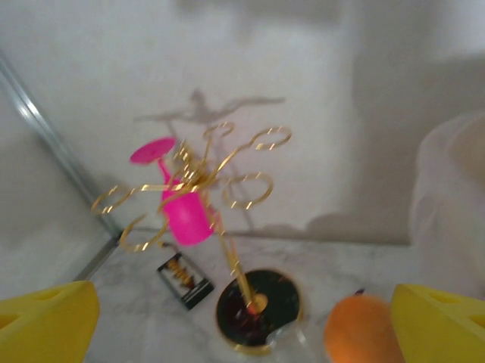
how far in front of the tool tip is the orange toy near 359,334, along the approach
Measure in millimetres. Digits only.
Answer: 178
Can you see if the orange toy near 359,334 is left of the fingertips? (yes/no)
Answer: no
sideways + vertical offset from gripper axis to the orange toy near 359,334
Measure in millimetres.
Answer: 138 to the right and 240 down
